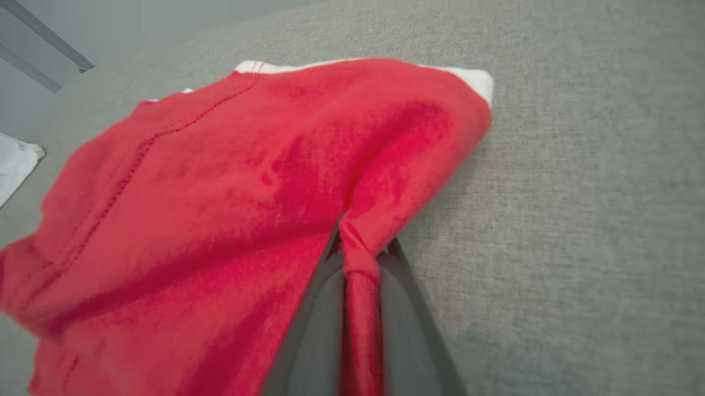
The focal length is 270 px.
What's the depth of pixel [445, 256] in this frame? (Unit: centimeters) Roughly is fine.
about 10 centimeters

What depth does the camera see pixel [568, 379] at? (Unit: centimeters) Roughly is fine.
about 7 centimeters

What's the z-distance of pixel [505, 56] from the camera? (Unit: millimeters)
about 136 millimeters

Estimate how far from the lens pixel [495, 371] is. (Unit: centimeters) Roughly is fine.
about 8 centimeters

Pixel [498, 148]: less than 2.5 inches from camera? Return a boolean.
false

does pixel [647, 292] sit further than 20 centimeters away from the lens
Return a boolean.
false

